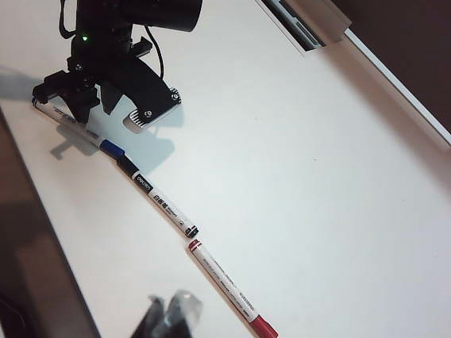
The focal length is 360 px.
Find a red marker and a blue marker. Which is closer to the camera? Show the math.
Red marker: pixel (259, 324), depth ≈ 41.6 cm
Blue marker: pixel (113, 150), depth ≈ 48.8 cm
Compare the depths: 41.6 < 48.8
Closer to the camera: red marker
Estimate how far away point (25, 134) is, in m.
0.48
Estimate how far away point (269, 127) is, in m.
0.60
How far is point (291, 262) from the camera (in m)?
0.48
